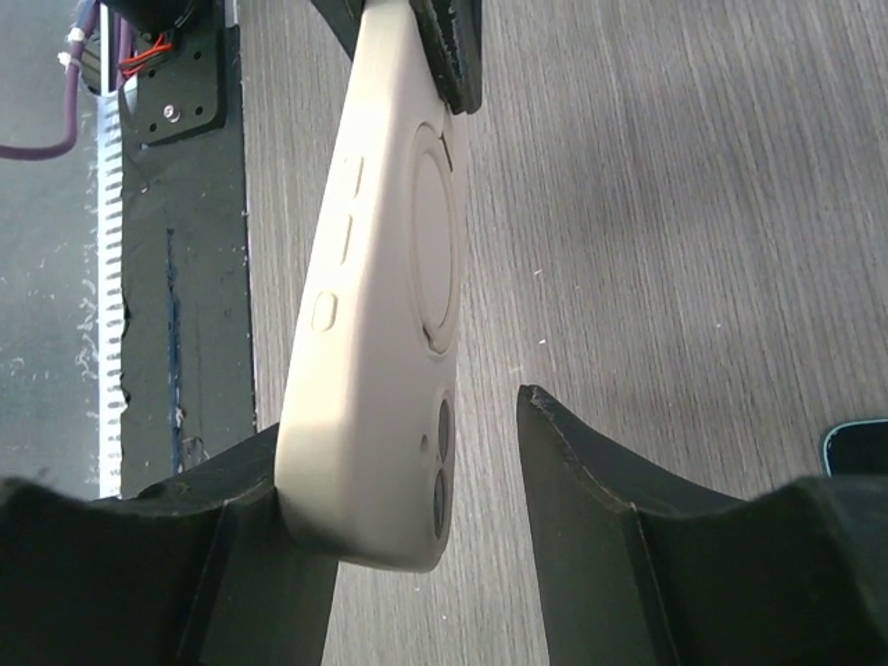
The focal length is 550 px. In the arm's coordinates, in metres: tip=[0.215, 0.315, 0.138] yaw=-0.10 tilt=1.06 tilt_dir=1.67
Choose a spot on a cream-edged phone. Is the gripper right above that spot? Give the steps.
Cream-edged phone: at (368, 429)
Spot straight below the gripper: (435, 398)
Gap right in the picture: about 0.012 m (as if seen from straight overhead; perspective puts the point's pixel left of the landing spot)
Gap up in the picture: about -0.007 m
Picture right, in the arm's axes = (cos(yaw), sin(yaw)) = (cos(-0.10), sin(-0.10)) = (0.995, -0.100)
Picture up, in the arm's axes = (-sin(yaw), cos(yaw)) = (0.100, 0.995)
Move = gap right * picture right + gap up * picture up = 0.012 * (0.995, -0.100) + (-0.007) * (0.100, 0.995) = (0.011, -0.008) m
Target = tip + move = (0.215, 0.315) + (0.011, -0.008) = (0.226, 0.307) m
Length of the move = sqrt(0.011^2 + (-0.008)^2) = 0.014 m
Lined up (within 0.02 m)? 0.014 < 0.02, so yes
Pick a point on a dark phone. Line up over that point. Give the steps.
Dark phone: at (855, 447)
Spot straight below the gripper: (435, 398)
Gap right in the picture: about 0.133 m
Gap up in the picture: about -0.016 m
Picture right, in the arm's axes = (cos(yaw), sin(yaw)) = (cos(-0.10), sin(-0.10)) = (0.995, -0.100)
Picture up, in the arm's axes = (-sin(yaw), cos(yaw)) = (0.100, 0.995)
Move = gap right * picture right + gap up * picture up = 0.133 * (0.995, -0.100) + (-0.016) * (0.100, 0.995) = (0.131, -0.029) m
Target = tip + move = (0.215, 0.315) + (0.131, -0.029) = (0.346, 0.286) m
Length of the move = sqrt(0.131^2 + (-0.029)^2) = 0.134 m
Lined up to begin with (within 0.02 m)? 0.134 >= 0.02, so no
